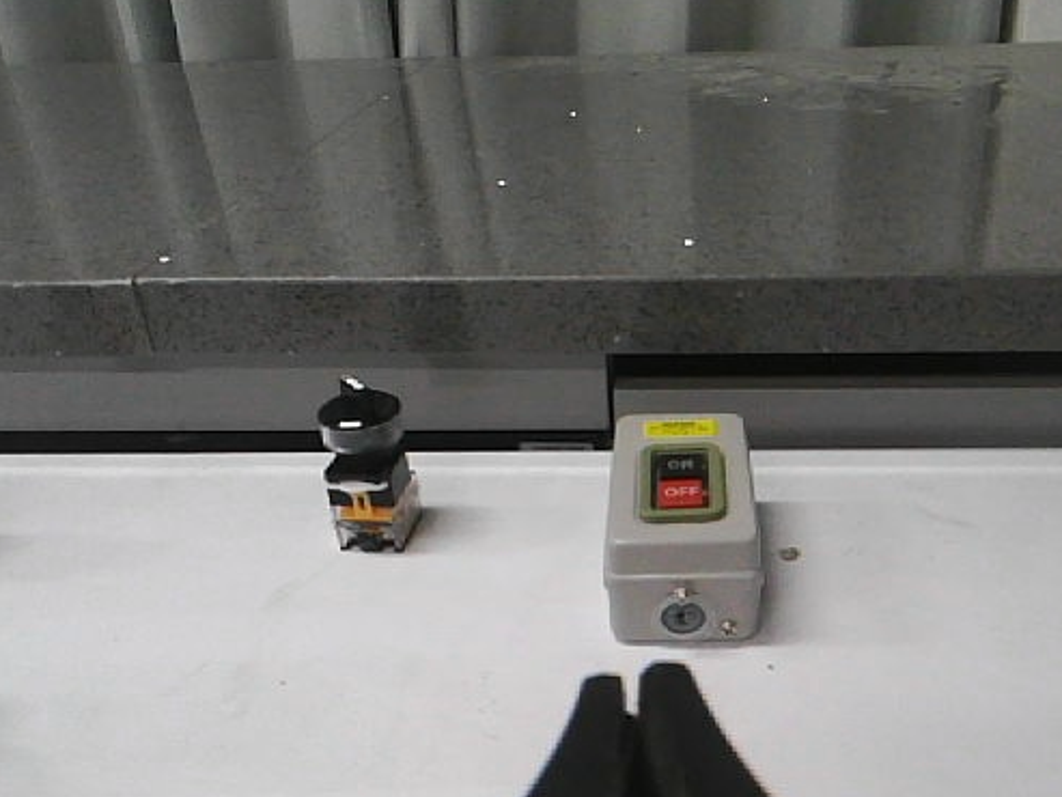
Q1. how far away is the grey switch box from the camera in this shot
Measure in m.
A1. 0.383 meters

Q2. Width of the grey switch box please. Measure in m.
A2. 0.055 meters

